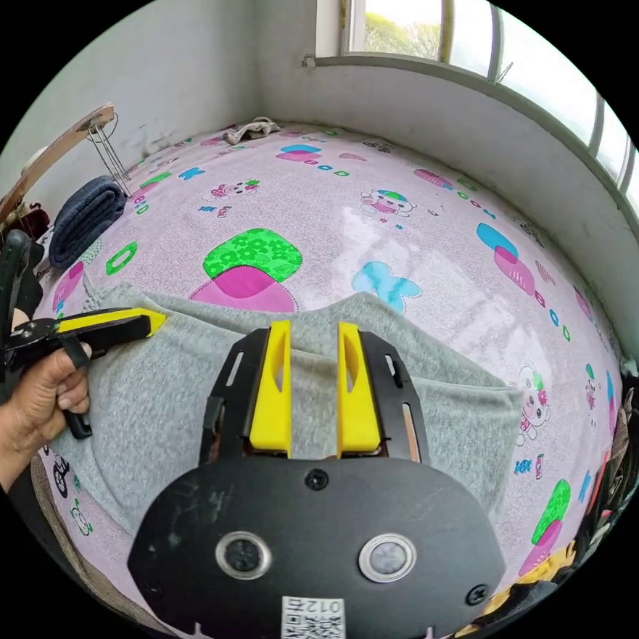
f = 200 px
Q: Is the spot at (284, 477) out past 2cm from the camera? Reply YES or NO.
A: YES
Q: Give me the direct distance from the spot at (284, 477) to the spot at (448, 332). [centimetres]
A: 38.6cm
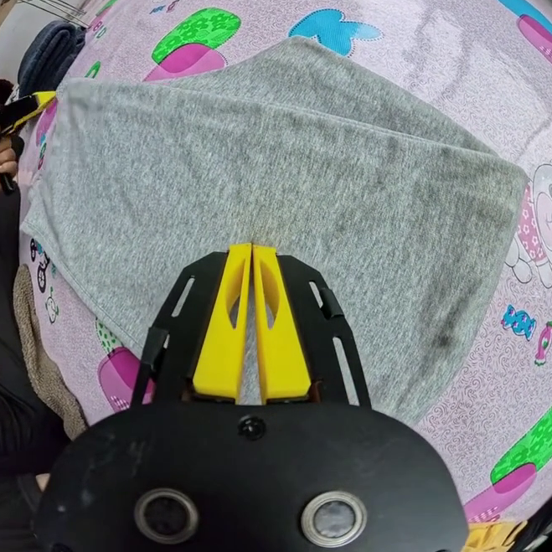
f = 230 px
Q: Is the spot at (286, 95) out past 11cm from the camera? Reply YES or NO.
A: YES
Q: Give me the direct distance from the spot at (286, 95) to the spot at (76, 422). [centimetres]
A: 76.8cm
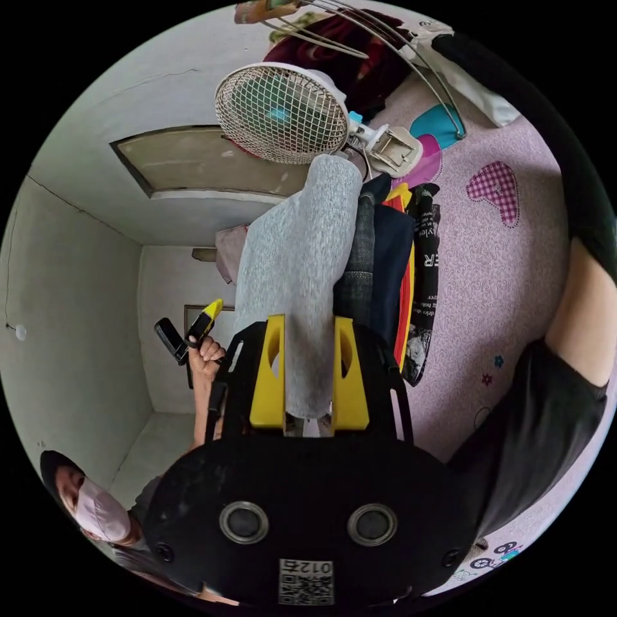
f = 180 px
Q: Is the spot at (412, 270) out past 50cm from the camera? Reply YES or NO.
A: NO
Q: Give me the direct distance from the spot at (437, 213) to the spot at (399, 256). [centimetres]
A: 14.4cm
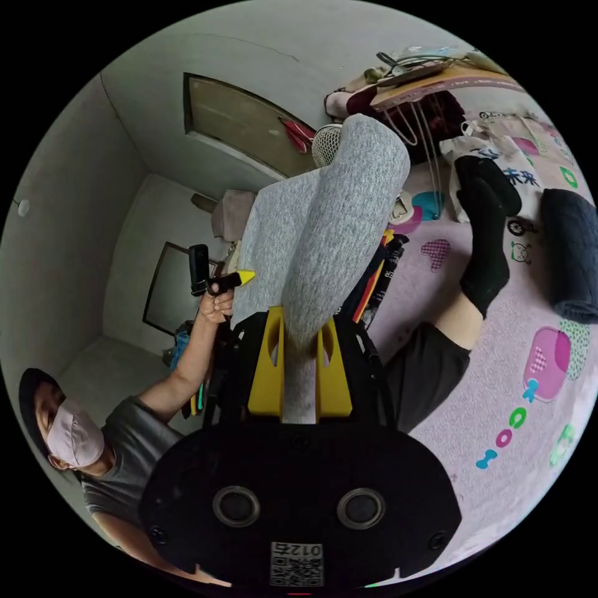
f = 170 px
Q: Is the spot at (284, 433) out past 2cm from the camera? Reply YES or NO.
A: YES
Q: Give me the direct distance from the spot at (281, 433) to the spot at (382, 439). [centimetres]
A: 3.4cm
